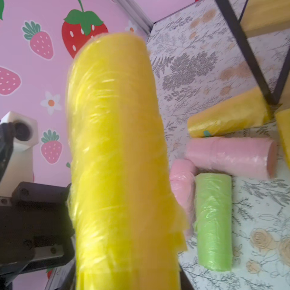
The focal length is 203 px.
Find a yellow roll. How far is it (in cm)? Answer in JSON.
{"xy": [227, 116], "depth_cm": 35.5}
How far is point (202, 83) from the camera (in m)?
0.47
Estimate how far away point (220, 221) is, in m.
0.31
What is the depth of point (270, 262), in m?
0.28
